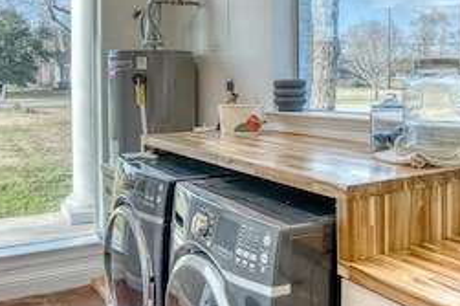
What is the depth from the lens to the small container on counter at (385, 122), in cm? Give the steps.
Edge pixels: (386, 94), (388, 149)
Physical span across the view ≈ 19.3 cm
Span in the image = √((388 - 386)² + (149 - 94)²) = 55 px
Focal length ≈ 560 px
Distance = focal length × physical span / span in the image = 560 × 19.3 / 55 = 196.5 cm
